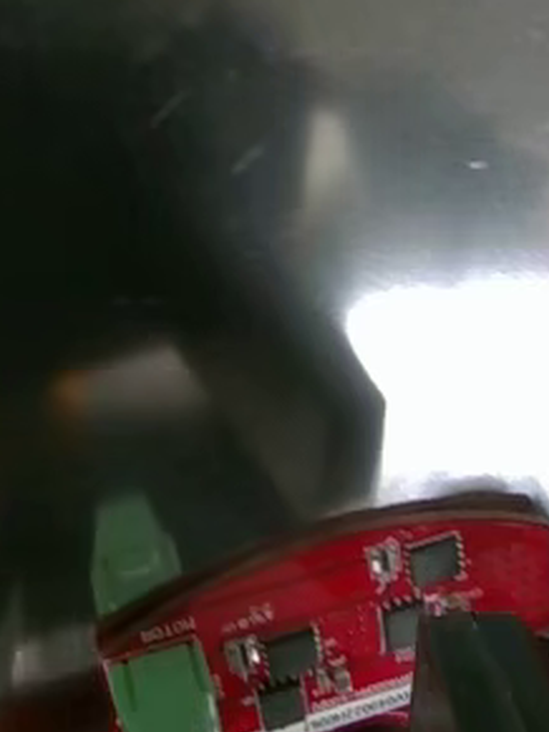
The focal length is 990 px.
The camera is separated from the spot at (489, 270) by 10.1 cm.
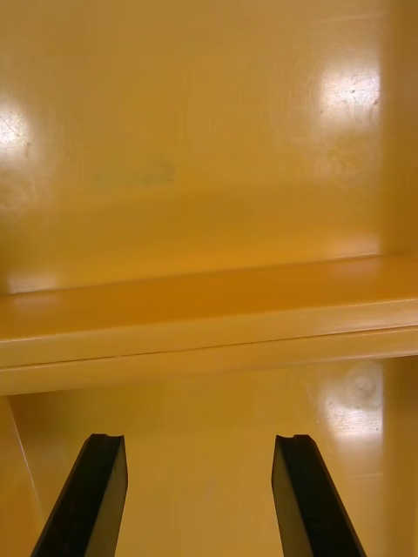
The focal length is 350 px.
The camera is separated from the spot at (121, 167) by 20.7 cm.
